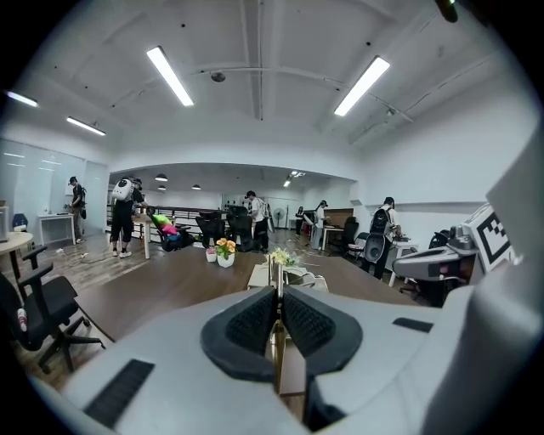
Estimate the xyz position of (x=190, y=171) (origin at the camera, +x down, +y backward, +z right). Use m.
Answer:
(-1.658, -3.808, -2.873)

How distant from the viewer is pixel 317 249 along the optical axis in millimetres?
3845

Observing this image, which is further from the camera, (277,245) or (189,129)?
(277,245)

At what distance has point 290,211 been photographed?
5202mm

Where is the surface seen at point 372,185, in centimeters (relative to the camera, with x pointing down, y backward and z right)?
(-78.9, -252.0, 231.1)

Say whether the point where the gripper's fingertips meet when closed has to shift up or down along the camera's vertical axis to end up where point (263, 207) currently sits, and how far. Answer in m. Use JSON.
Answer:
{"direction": "up", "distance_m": 0.337}

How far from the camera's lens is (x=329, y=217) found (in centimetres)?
453.8

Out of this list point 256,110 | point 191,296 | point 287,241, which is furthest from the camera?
point 287,241

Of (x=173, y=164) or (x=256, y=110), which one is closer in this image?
(x=256, y=110)

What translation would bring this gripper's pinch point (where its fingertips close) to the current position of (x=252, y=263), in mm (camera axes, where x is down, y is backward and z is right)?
(203, -593, -130)

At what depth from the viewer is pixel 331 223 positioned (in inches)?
174.80

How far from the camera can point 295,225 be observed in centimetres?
529.3

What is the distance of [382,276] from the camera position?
1.91 metres

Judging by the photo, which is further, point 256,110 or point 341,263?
point 256,110

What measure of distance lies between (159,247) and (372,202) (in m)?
5.19

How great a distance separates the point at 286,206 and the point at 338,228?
2.26 meters

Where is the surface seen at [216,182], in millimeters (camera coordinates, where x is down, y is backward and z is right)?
(-1305, -4193, -2039)

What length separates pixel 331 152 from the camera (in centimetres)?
284.3

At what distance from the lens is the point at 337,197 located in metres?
4.11

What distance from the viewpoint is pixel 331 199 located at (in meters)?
4.41

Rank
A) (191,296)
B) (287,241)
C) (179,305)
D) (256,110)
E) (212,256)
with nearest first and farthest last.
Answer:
(179,305) < (191,296) < (212,256) < (256,110) < (287,241)

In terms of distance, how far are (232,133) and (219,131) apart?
0.35 metres

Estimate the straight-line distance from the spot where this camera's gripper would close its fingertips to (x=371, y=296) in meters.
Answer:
0.56

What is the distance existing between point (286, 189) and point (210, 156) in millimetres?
3218

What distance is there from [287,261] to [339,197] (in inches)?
159.45

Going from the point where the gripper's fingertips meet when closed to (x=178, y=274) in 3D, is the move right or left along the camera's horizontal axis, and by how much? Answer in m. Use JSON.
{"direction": "left", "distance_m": 0.425}

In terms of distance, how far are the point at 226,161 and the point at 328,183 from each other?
3.77 meters
